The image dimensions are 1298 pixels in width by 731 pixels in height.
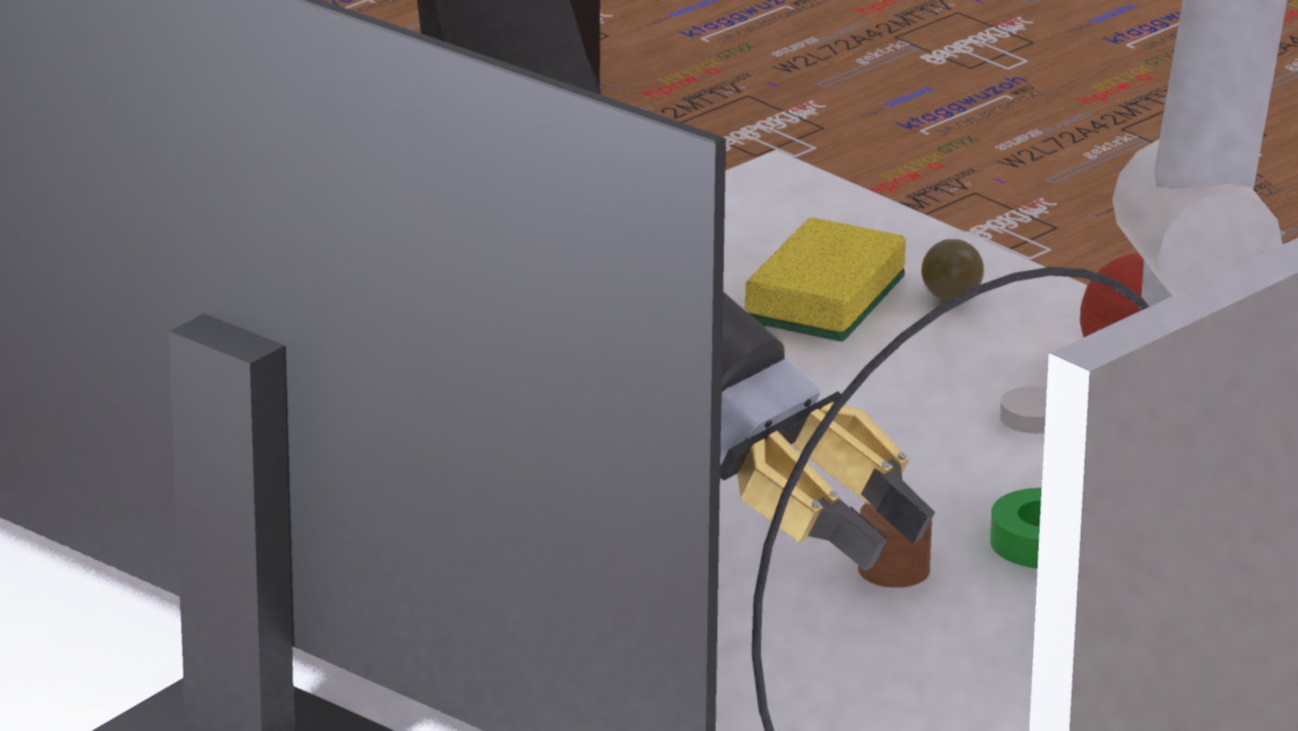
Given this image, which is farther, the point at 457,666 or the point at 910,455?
the point at 910,455

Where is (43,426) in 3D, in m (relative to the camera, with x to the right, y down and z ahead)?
(-0.319, 0.032, 2.602)

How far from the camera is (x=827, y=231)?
3.151 meters

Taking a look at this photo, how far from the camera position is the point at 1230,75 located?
108.54 inches

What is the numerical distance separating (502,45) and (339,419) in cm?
39.0

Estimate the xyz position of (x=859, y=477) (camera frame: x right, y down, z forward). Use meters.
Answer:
(0.112, 0.059, 2.618)

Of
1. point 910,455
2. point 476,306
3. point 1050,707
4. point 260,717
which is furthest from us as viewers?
point 910,455

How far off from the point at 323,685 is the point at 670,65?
232.5cm

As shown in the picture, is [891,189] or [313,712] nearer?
[313,712]

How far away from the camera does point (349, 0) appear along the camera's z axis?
5112 millimetres

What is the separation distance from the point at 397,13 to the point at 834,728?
2502 millimetres

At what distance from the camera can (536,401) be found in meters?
2.355

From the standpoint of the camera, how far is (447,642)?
2459mm

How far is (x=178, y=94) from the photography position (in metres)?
2.439

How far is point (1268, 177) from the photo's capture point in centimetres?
475.0

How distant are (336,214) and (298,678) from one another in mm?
401

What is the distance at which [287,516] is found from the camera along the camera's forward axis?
2.498m
